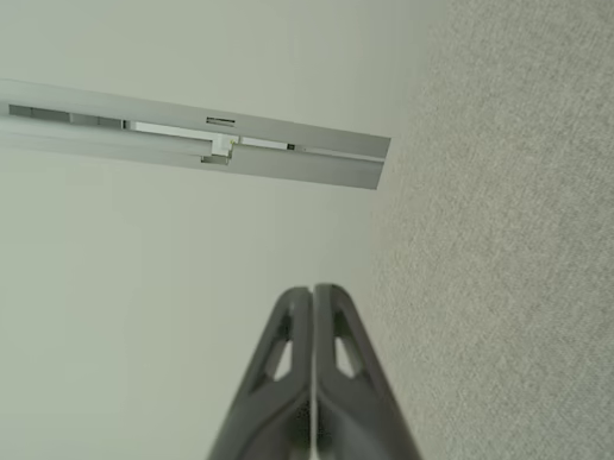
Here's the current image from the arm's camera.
The spot at pixel <224, 35> is it farther from camera than the spot at pixel <190, 416>? Write 1 for yes and 0 for no.
=> 0
The spot at pixel <530, 193> is it farther from camera than the spot at pixel <146, 197>? Write 1 for yes and 0 for no.
=> 0
The spot at pixel <405, 322> is it farther from camera than the spot at pixel <32, 281>? Write 1 for yes and 0 for no.
=> 0
In this picture, how far from the camera is the spot at pixel <42, 124>?
=> 727 mm
Between the spot at pixel <224, 35> and the spot at pixel <190, 416>, what's the distance?
=> 641 mm
Let me check the distance from the spot at pixel <530, 193> to the spot at pixel <405, 322>.
=> 134 mm
